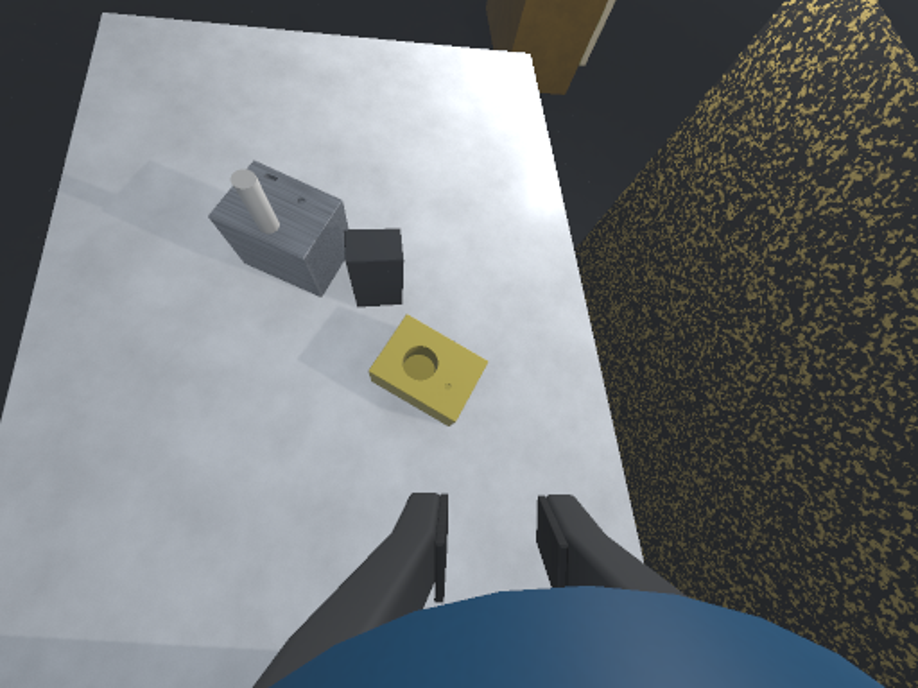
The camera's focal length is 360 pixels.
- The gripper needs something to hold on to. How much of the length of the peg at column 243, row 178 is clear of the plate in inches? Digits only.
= 2.0
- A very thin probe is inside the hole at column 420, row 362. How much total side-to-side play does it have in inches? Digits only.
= 1.2
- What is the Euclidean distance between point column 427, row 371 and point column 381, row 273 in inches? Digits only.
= 3.8
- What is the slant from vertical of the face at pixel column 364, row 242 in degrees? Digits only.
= 90
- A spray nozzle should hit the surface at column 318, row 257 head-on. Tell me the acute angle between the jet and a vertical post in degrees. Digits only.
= 89
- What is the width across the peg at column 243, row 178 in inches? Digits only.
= 0.6
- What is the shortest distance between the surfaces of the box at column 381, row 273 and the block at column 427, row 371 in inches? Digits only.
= 1.1
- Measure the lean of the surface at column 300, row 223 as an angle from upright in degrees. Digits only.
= 90
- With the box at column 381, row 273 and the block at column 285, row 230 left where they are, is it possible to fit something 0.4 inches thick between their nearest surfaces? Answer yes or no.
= Yes
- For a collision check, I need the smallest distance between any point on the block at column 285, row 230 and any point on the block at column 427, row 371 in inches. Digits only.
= 3.4
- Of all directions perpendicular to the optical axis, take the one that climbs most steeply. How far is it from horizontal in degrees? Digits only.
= 20
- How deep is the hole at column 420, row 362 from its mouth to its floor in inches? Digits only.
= 1.1
